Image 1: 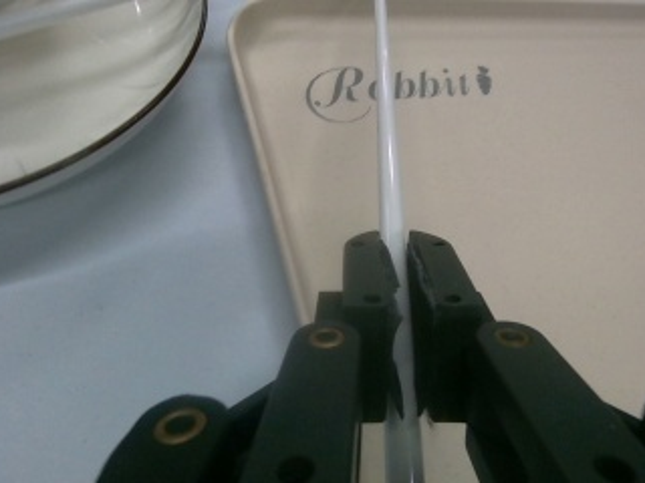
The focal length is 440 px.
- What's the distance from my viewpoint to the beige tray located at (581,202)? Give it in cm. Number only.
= 19.7
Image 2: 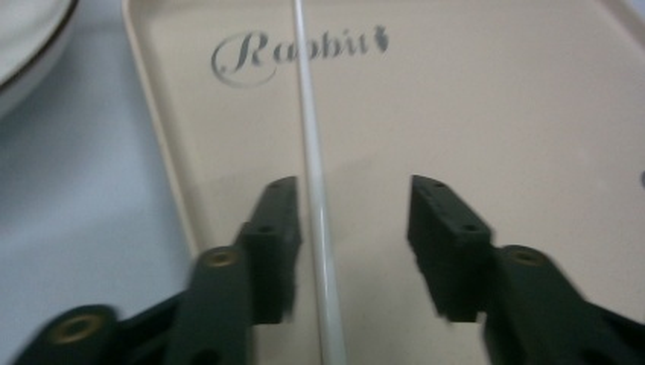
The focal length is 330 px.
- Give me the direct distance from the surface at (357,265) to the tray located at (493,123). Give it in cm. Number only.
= 11.9
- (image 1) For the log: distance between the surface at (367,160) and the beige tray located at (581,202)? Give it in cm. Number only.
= 10.5
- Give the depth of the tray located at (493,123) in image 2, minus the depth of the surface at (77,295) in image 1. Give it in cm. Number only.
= 4.4
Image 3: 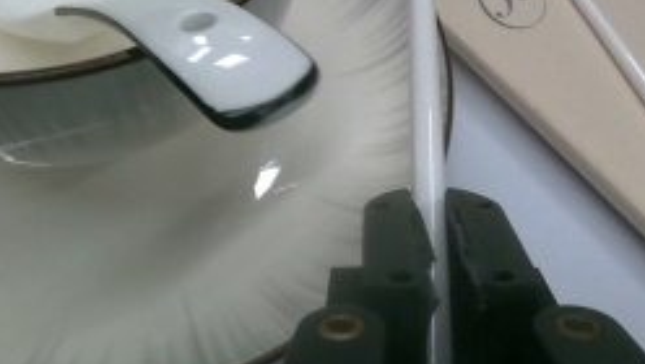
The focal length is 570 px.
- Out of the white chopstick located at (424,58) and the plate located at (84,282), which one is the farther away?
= plate
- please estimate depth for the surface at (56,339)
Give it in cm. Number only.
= 13.2
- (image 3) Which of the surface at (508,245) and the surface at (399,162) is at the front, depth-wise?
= surface at (508,245)
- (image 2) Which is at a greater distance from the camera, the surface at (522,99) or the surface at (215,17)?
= surface at (522,99)
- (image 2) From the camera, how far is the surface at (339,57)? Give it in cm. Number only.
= 17.1
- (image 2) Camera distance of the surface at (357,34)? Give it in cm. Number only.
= 18.2
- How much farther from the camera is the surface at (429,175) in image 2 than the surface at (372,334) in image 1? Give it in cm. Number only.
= 8.2
